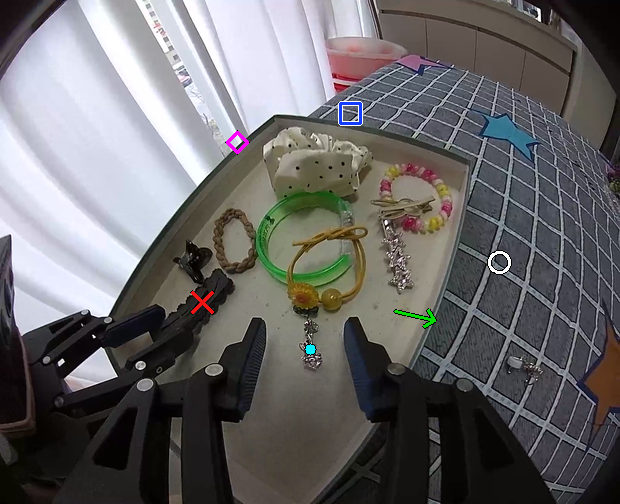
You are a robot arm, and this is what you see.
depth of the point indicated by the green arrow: 13.8 centimeters.
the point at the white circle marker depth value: 13.9 centimeters.
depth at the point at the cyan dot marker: 14.3 centimeters.
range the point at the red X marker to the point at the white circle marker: 23.2 centimeters.
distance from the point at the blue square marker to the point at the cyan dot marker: 28.0 centimeters.
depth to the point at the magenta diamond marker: 63.0 centimeters.
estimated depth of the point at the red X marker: 16.6 centimeters.
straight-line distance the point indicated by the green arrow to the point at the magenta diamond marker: 69.7 centimeters.
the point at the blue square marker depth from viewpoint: 26.0 centimeters.
